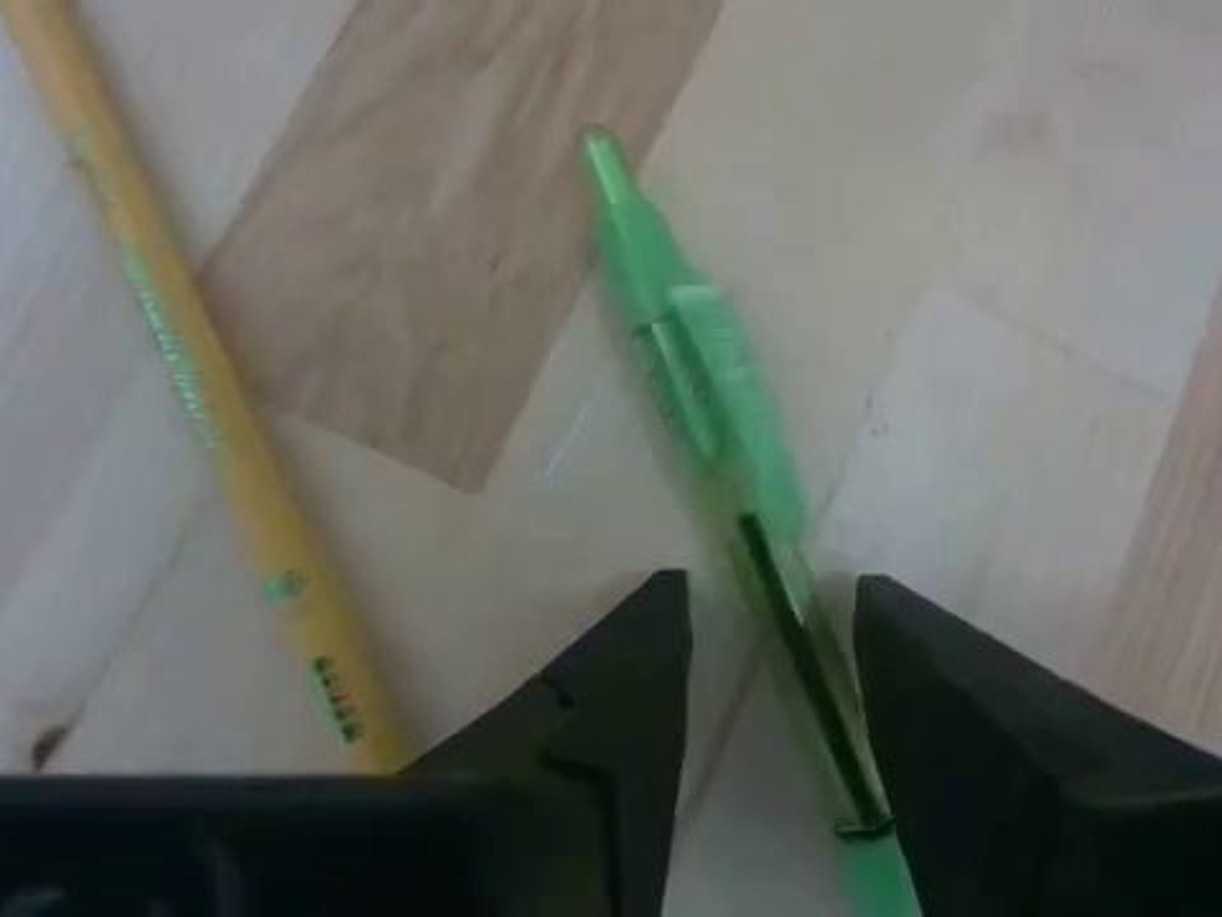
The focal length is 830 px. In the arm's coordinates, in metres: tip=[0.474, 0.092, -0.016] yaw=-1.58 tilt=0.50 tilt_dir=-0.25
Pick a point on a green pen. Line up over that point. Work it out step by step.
Green pen: pixel (706, 406)
Where the gripper would land: (773, 604)
Error right in the image ~ -0.010 m
Error up in the image ~ 0.025 m
Image right, in the arm's axes = (cos(yaw), sin(yaw)) = (cos(-1.58), sin(-1.58)) = (-0.009, -1.000)
Image up, in the arm's axes = (-sin(yaw), cos(yaw)) = (1.000, -0.009)
Move = error right * image right + error up * image up = -0.010 * (-0.009, -1.000) + 0.025 * (1.000, -0.009) = (0.025, 0.010) m
Target = tip + move = (0.474, 0.092) + (0.025, 0.010) = (0.499, 0.102) m
Distance to move = sqrt(0.025**2 + 0.010**2) = 0.027 m
Lined up before the move (within 0.02 m)? 0.027 >= 0.02, so no
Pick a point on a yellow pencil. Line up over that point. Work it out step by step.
Yellow pencil: pixel (182, 383)
Where the gripper would land: (773, 604)
Error right in the image ~ -0.072 m
Error up in the image ~ 0.025 m
Image right, in the arm's axes = (cos(yaw), sin(yaw)) = (cos(-1.58), sin(-1.58)) = (-0.009, -1.000)
Image up, in the arm's axes = (-sin(yaw), cos(yaw)) = (1.000, -0.009)
Move = error right * image right + error up * image up = -0.072 * (-0.009, -1.000) + 0.025 * (1.000, -0.009) = (0.026, 0.072) m
Target = tip + move = (0.474, 0.092) + (0.026, 0.072) = (0.500, 0.164) m
Distance to move = sqrt(0.026**2 + 0.072**2) = 0.077 m
Lined up before the move (within 0.02 m)? 0.077 >= 0.02, so no
